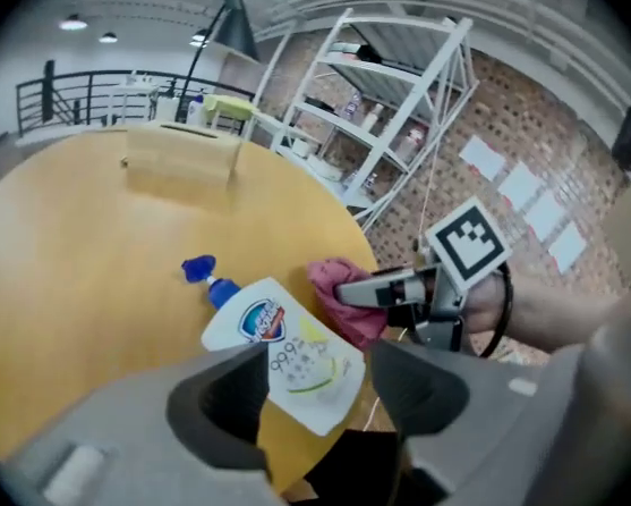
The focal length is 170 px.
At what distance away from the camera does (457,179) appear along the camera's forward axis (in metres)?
0.968

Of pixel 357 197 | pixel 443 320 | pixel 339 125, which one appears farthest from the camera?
pixel 357 197

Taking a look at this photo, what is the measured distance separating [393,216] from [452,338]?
4.557 feet

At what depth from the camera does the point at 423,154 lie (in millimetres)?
1066

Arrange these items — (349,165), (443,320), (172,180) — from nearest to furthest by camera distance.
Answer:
(443,320), (172,180), (349,165)

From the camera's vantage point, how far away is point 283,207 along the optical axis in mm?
393

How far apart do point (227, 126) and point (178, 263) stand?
362.8 centimetres

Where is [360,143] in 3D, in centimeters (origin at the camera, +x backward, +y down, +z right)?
(-147.0, -106.0, 43.6)

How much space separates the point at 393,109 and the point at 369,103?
0.266m

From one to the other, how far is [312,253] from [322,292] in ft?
0.372

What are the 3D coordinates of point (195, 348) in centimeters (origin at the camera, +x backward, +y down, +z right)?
(-13.2, 9.3, -11.8)

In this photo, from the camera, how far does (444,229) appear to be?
135 millimetres

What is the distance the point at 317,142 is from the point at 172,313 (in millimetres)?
2052

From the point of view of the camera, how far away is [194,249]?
0.673 ft

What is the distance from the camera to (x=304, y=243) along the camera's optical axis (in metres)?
0.333

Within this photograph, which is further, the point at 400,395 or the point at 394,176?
the point at 394,176

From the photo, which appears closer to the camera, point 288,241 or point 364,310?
point 364,310

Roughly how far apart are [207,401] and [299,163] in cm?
141.9

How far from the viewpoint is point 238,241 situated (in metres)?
0.256

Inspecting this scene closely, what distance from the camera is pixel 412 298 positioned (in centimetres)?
16.8

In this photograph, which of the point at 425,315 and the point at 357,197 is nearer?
the point at 425,315

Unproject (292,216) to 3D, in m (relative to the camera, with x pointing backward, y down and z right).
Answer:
(-0.383, -0.084, -0.051)

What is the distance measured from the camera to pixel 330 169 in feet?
3.959
